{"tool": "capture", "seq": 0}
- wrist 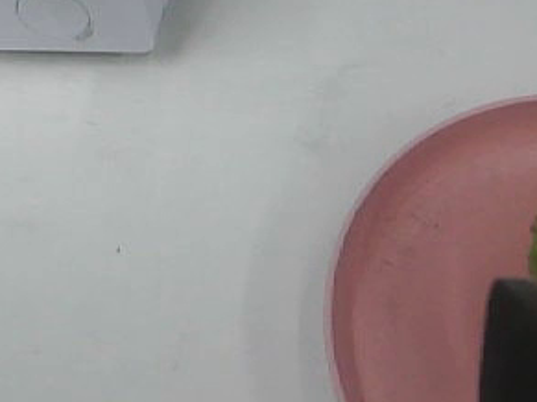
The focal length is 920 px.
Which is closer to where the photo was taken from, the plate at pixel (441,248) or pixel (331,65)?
the plate at pixel (441,248)

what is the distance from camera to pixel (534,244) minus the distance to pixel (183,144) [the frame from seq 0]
-0.099 m

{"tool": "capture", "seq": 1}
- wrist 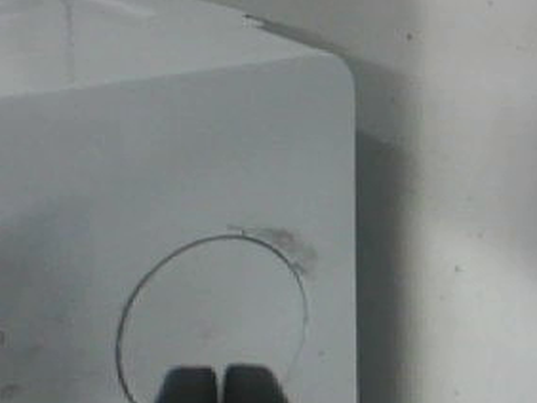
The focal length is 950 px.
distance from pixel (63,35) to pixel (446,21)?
0.076 m

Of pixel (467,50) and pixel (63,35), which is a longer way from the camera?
pixel (63,35)

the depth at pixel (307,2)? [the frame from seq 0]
0.485 m

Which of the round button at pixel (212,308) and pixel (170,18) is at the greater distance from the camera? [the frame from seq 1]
pixel (170,18)

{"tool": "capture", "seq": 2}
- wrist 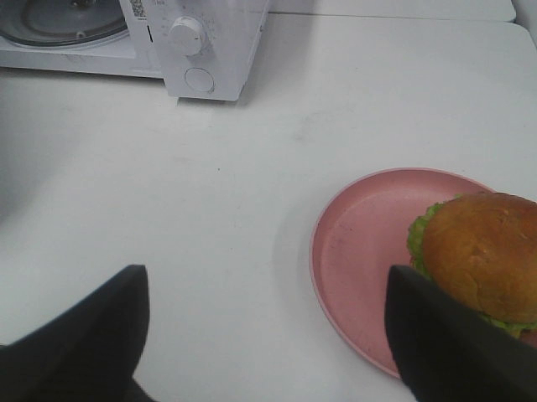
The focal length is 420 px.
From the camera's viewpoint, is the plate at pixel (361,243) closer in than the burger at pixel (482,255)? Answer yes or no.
no

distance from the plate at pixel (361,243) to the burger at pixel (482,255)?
0.144 m

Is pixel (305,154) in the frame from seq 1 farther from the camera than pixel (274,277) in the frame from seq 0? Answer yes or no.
no

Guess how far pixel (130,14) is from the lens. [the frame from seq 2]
0.455 m

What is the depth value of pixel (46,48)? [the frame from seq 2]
0.553 m

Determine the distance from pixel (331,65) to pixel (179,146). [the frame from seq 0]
0.088 m

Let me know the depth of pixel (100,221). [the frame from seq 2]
0.434 m

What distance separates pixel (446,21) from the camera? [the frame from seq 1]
0.166 m

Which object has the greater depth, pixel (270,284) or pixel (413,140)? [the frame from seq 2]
pixel (413,140)

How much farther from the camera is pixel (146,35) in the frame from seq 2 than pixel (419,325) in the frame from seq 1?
0.281 m

